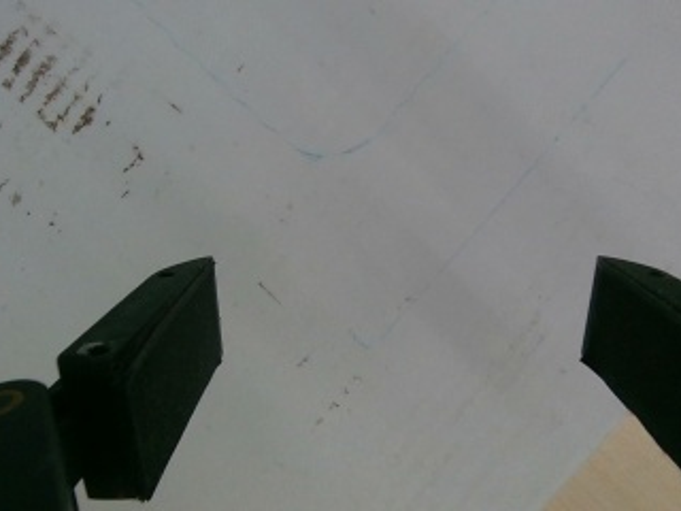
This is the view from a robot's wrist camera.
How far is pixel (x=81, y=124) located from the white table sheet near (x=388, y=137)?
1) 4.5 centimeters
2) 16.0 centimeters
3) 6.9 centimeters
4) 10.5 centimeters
2)
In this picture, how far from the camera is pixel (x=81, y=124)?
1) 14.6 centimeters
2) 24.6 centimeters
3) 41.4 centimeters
2)
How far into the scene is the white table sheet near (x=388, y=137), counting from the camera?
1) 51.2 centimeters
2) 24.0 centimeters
2)
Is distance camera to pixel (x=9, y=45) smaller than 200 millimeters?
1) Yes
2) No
2)
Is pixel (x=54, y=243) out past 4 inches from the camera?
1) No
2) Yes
2)
